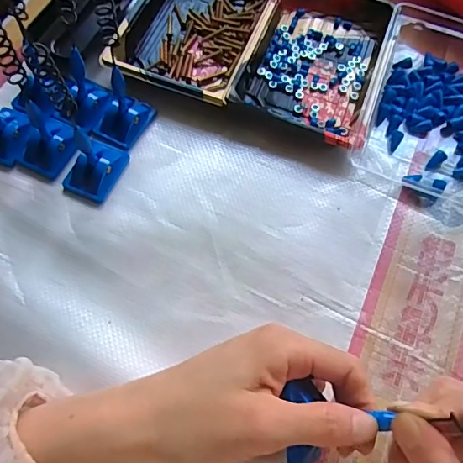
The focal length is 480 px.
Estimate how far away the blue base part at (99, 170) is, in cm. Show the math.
Edges: (109, 144), (82, 198)
Real size ≈ 4.5 cm
Apparent size = √((109 − 82)² + (198 − 144)²) = 60 px
Depth = focal length × real size ÷ apparent size = 480 × 4.5 ÷ 60 = 36.0 cm
